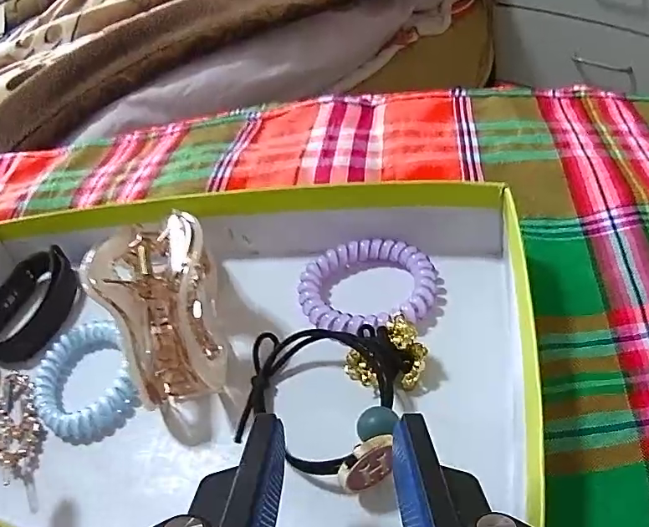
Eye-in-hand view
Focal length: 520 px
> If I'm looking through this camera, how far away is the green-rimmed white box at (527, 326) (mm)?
139 mm.
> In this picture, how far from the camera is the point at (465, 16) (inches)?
29.7 in.
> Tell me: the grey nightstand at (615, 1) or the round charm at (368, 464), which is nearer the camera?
The round charm.
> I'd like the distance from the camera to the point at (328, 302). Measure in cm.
20.0 cm.
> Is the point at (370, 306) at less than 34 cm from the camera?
Yes.
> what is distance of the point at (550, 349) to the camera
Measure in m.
0.168 m.
